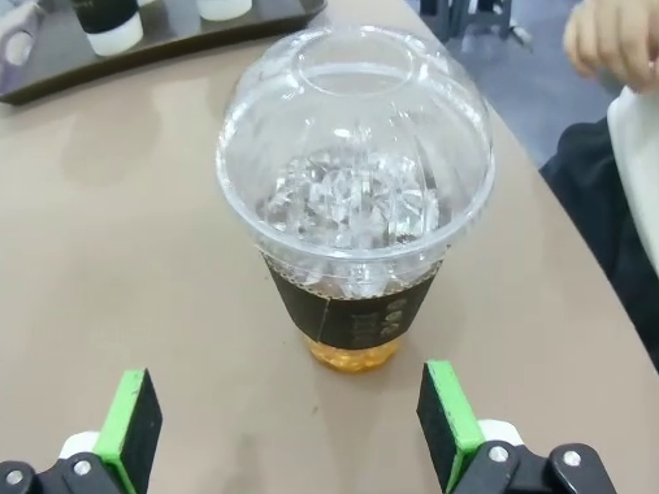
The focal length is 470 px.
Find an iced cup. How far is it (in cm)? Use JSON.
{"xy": [355, 163], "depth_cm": 12.0}
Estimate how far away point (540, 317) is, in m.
0.266
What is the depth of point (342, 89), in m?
0.127
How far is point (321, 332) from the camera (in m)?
0.194
